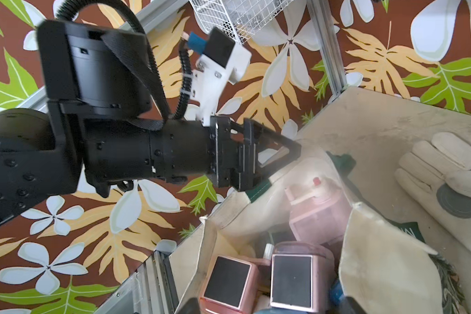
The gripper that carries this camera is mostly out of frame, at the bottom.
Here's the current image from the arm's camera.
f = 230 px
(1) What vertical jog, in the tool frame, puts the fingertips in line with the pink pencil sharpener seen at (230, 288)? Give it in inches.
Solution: down: 5.4 inches
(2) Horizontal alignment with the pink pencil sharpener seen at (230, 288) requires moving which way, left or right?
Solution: left
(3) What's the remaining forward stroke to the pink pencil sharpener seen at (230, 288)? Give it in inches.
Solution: 4.8 inches
